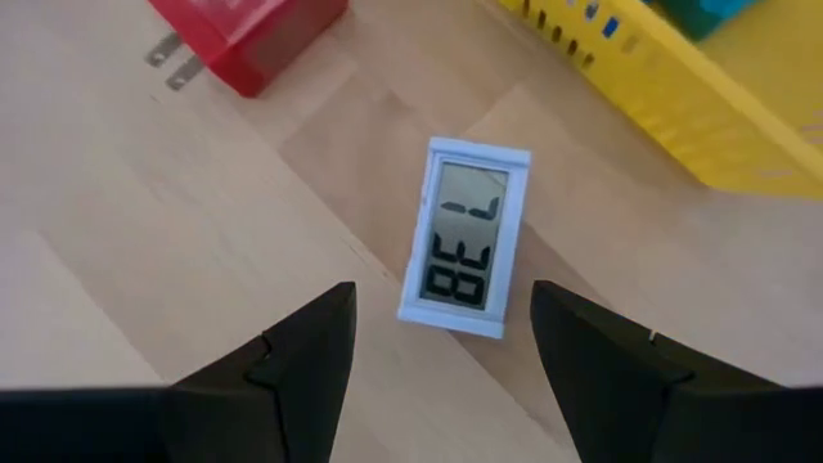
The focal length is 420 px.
In the wrist view, how should the gripper be shifted to sit in line with the yellow bin at [722, 95] (cm)?
6.1 centimeters to the right and 5.1 centimeters up.
Give the end-effector-frame move to the small white digital clock at [472, 194], all three parts. In cm, please.
1.0 centimeters to the right, 1.7 centimeters up and 3.9 centimeters forward in the hand's frame.
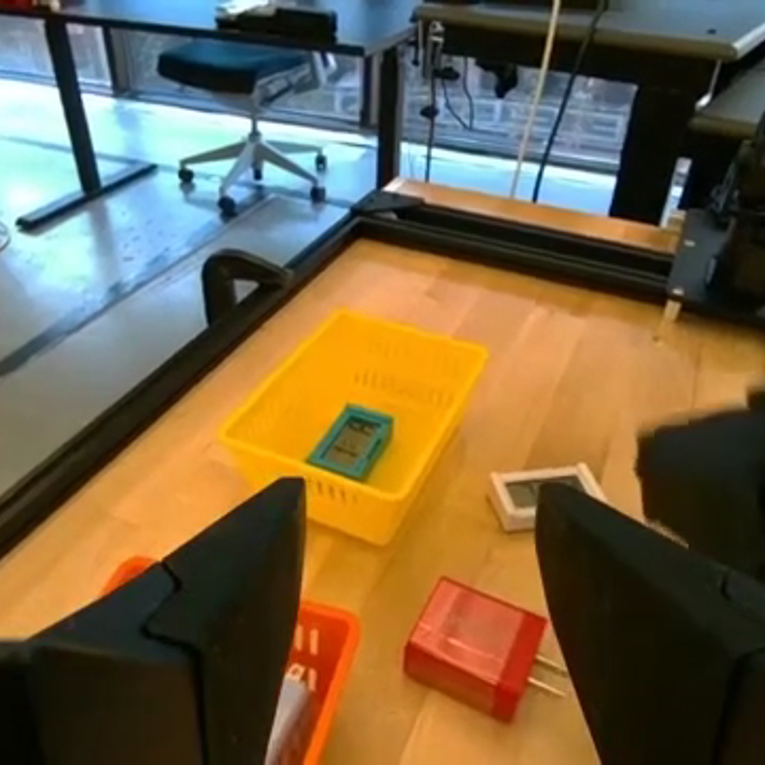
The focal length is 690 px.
In the wrist view, how should the gripper be shifted to sit in line with the orange bin at [328, 625] (cm)?
2.2 centimeters to the left and 13.8 centimeters down.
Give the end-effector-frame move to the red plug block at [479, 636], all three parts. In cm, please.
4.7 centimeters to the right, 16.1 centimeters down and 16.4 centimeters forward in the hand's frame.
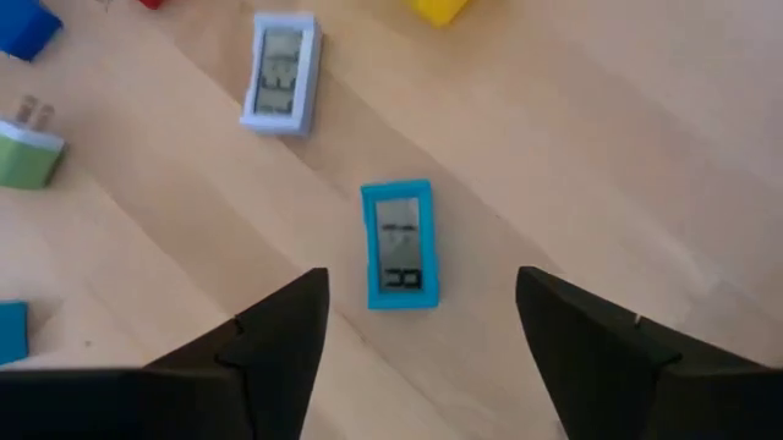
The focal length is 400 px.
In the wrist view, how should the gripper be shifted to sit in line with the blue block at [31, 25] (cm)?
22.3 centimeters to the left and 8.0 centimeters up.
